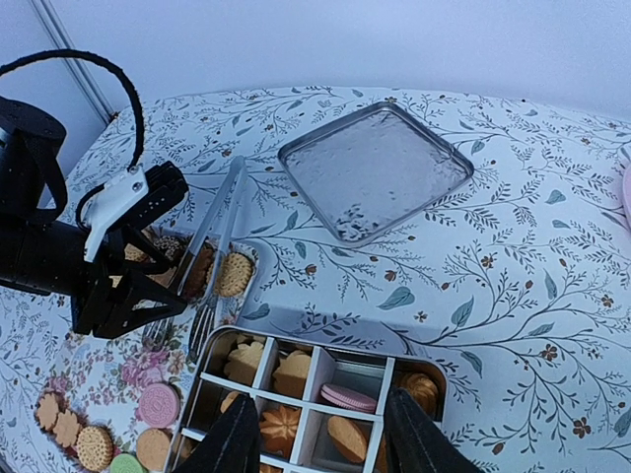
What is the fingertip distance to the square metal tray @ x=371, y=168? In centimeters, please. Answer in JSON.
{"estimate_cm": 32.8}
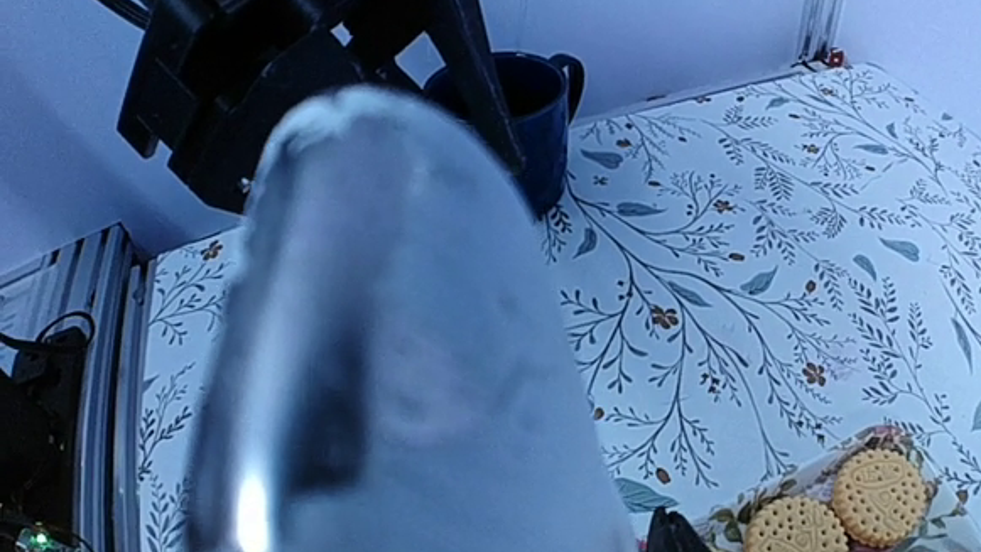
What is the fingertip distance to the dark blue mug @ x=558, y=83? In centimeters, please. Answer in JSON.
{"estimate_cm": 29.7}
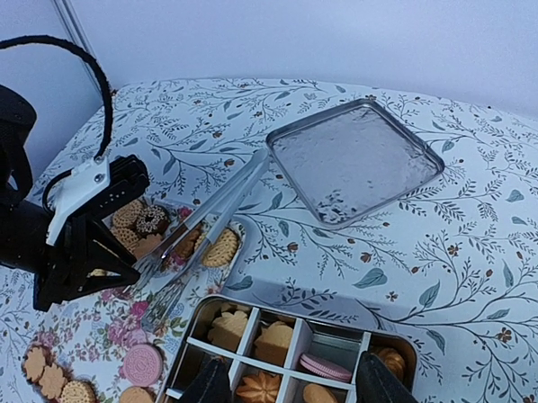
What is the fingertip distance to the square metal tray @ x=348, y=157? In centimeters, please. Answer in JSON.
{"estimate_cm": 32.7}
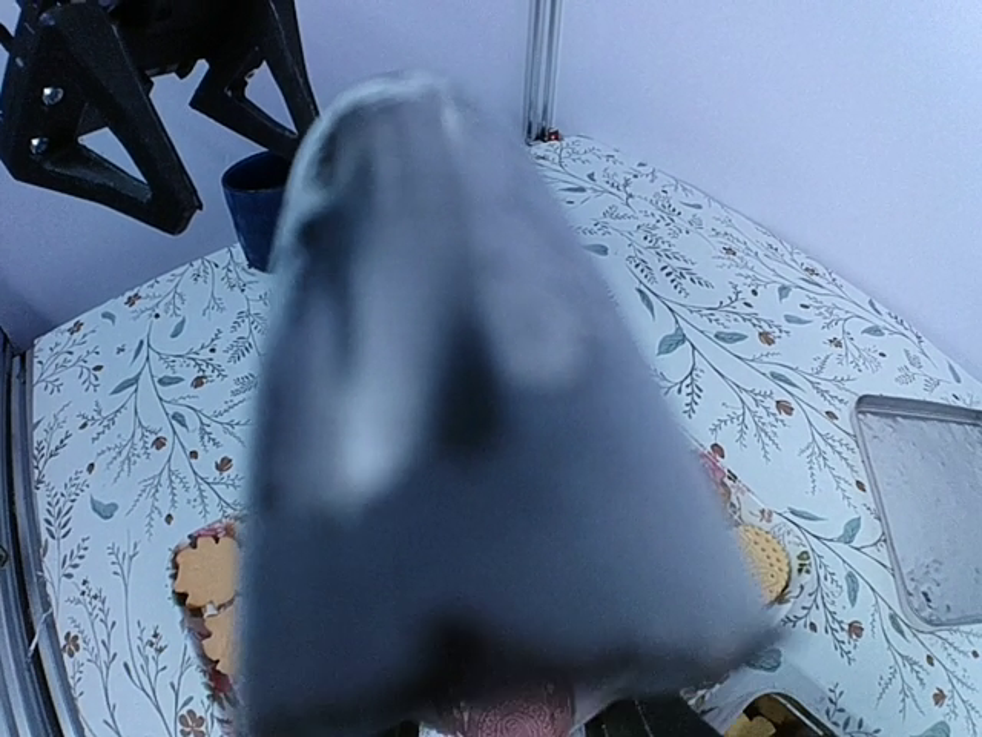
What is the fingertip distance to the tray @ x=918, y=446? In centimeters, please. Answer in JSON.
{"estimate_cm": 38.6}
